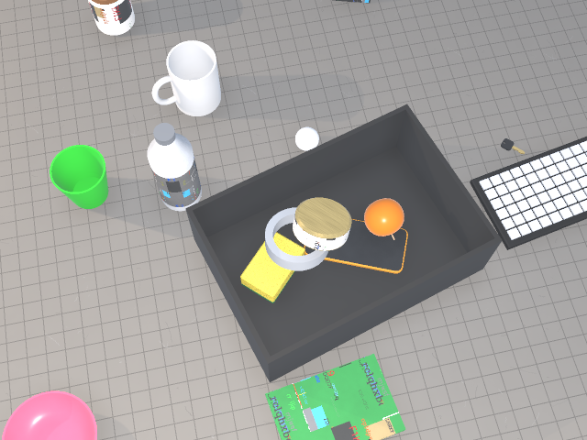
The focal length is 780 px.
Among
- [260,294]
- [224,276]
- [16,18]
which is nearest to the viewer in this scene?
[224,276]

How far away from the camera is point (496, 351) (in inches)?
46.12

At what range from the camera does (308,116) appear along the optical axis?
1335 mm

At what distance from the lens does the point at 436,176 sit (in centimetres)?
121.1

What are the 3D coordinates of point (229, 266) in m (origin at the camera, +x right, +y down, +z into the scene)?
(-0.100, 0.073, 1.220)

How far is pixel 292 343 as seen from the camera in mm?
1171

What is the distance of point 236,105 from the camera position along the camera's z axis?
52.86 inches

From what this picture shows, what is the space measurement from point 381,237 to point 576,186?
0.34 m

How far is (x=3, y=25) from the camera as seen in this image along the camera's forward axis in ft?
4.62

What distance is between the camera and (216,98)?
1.32 m

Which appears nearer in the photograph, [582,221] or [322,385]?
[322,385]

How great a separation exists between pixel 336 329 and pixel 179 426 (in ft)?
0.90

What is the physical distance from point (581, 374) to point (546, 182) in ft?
1.02

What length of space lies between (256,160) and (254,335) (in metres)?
0.35

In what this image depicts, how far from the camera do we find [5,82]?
135.8cm

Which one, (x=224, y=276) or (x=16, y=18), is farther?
(x=16, y=18)

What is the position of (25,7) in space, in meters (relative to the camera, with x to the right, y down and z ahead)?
(-0.492, -0.390, 1.424)

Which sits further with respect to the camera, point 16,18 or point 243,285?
point 16,18

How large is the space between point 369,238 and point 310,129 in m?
0.21

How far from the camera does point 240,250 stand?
1.23m

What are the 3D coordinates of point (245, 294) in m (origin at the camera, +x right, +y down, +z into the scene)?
(-0.075, 0.116, 1.201)

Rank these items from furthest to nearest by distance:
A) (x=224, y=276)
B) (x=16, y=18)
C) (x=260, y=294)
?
(x=16, y=18) → (x=260, y=294) → (x=224, y=276)

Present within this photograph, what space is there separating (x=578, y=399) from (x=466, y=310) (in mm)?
205
